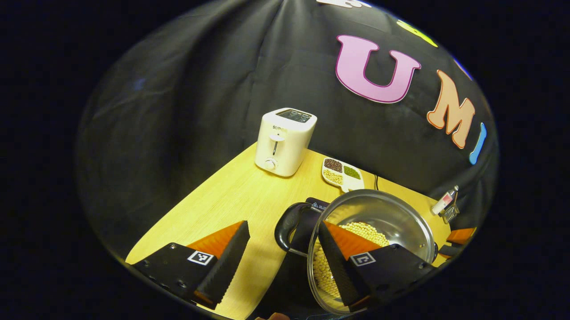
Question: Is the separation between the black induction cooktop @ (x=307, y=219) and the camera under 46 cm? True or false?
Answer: true

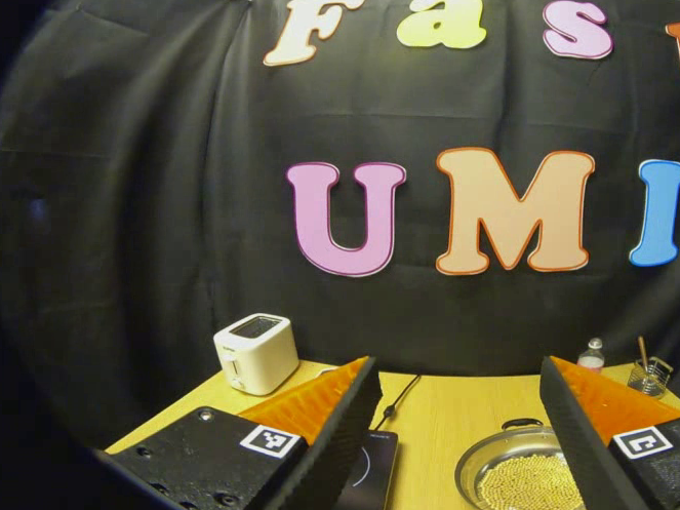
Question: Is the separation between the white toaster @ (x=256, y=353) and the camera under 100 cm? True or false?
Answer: true

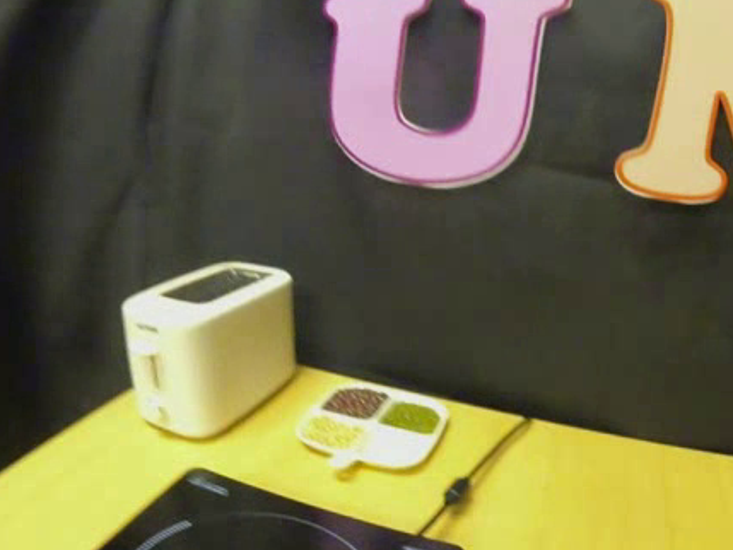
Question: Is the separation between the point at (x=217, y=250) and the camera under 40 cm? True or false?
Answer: false

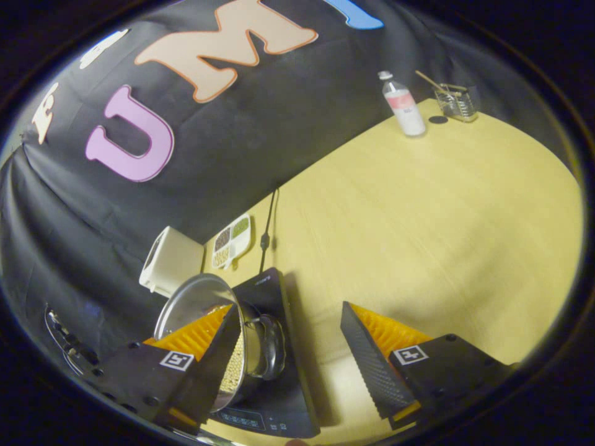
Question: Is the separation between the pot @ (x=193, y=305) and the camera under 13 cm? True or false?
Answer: false

